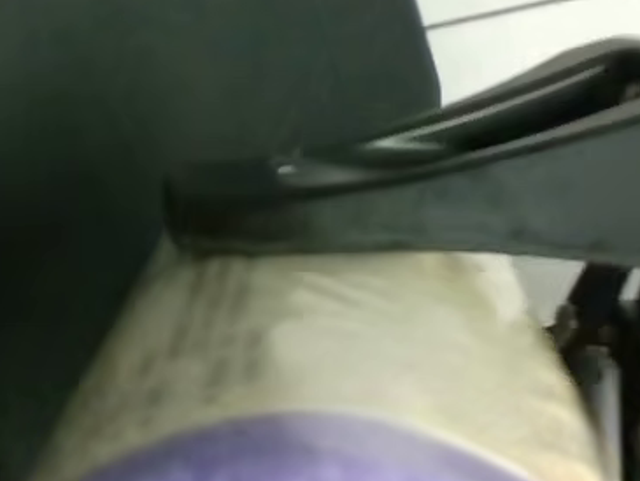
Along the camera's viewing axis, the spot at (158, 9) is 18.5 in out.
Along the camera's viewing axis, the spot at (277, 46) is 21.5 in out.
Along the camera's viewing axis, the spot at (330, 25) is 23.3 in out.
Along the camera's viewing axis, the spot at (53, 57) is 16.3 in out.
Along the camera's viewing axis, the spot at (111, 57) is 17.4 in out.
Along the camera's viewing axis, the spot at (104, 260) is 17.0 in out.
